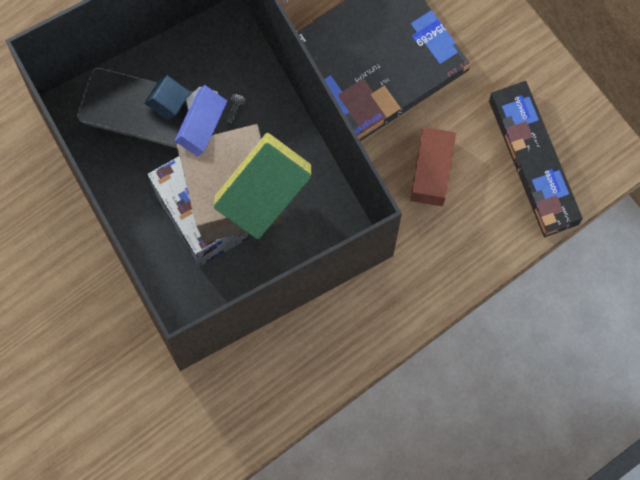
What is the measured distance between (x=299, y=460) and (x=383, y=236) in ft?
3.28

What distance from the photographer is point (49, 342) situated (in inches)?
93.83

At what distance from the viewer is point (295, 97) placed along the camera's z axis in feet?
8.05

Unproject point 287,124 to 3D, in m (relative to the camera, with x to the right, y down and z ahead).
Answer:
(-0.041, -0.145, 2.446)

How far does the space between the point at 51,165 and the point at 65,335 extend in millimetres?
218

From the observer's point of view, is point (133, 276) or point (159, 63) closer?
point (133, 276)

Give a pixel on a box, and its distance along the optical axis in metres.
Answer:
[535, 159], 2.403 metres

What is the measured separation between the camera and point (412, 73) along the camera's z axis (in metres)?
2.43

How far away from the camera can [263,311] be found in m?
2.30

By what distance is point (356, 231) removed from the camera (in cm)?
241.5

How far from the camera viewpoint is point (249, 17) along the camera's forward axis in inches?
97.55

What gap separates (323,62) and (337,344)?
0.35 m

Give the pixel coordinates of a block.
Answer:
(433, 166)

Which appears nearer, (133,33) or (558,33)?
(133,33)

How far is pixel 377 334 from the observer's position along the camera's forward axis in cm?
238.9

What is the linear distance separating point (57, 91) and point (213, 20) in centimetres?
21.8

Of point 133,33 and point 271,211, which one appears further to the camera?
point 133,33

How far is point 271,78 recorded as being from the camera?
2459 millimetres

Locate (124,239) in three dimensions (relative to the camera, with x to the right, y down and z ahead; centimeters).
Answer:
(-24.3, -0.1, 241.0)
